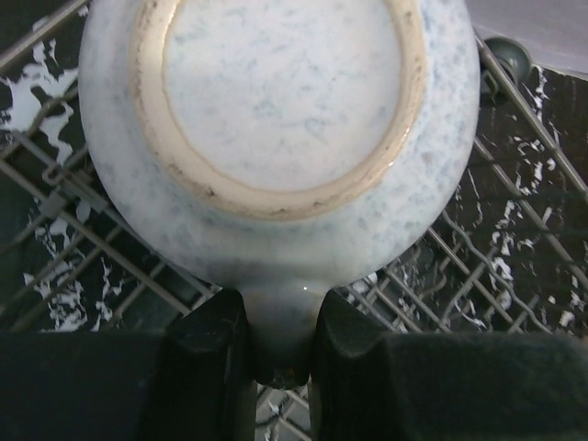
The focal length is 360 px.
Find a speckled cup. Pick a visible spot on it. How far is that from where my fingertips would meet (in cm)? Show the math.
Where the fingertips would meet: at (283, 269), depth ≈ 14.9 cm
Speckled cup: at (280, 142), depth ≈ 8.0 cm
Forward = object depth − fingertip depth = 8.0 − 14.9 = -6.9 cm
Right of the fingertips ≈ 0.0 cm
Down from the fingertips ≈ -3.7 cm
Straight-line distance = √(forward² + right² + down²) = √((-6.9)² + 0.0² + (-3.7)²) = 7.8 cm
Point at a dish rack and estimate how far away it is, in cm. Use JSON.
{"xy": [499, 264], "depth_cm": 28.3}
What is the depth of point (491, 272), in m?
0.277
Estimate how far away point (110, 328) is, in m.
0.082
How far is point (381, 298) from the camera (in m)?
0.233
